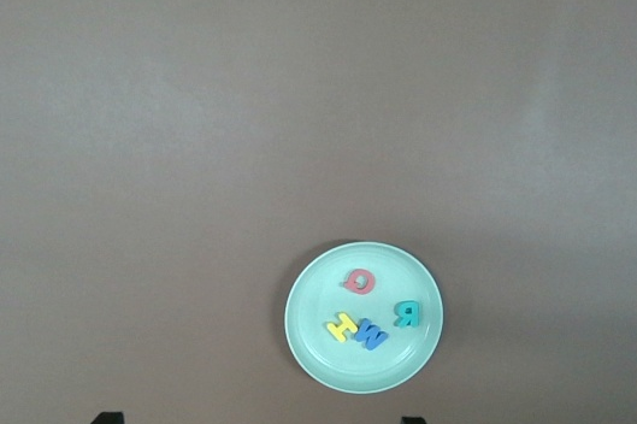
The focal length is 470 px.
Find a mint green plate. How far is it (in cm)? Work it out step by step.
Pixel: (346, 366)
Edge pixels: (284, 318), (442, 318)
Size in pixels = 442 − 284 = 158 px
Real size ≈ 20.0 cm
Depth = focal length × real size ÷ size in pixels = 470 × 20.0 ÷ 158 = 59.5 cm
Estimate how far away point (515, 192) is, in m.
0.583
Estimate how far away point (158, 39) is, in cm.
54.5
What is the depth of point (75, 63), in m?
0.549
